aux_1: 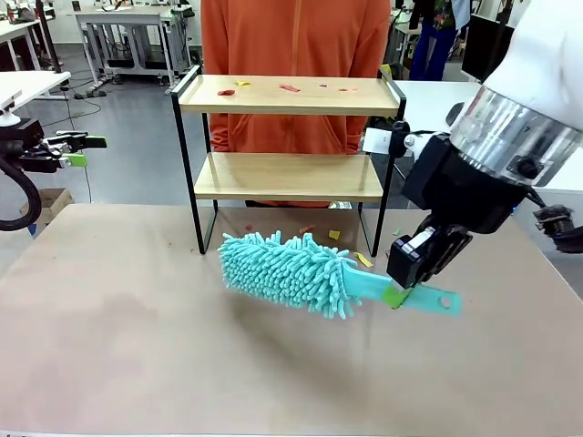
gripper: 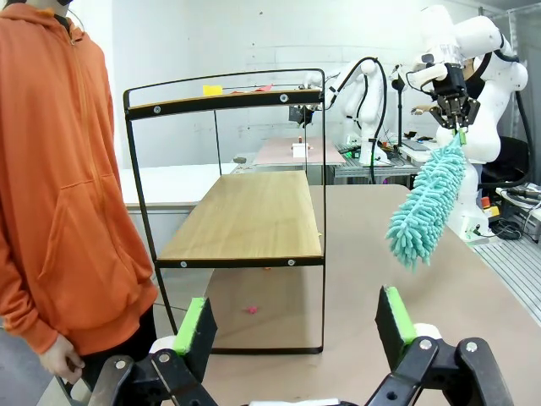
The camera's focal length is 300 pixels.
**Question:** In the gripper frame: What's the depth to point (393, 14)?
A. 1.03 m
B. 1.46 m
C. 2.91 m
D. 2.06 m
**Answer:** C.

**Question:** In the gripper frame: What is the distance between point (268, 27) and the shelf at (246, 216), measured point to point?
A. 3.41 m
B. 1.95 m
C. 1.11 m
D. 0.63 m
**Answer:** A.

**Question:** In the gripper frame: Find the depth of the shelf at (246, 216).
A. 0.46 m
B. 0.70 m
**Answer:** A.

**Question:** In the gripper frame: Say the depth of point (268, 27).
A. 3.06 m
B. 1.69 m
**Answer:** A.

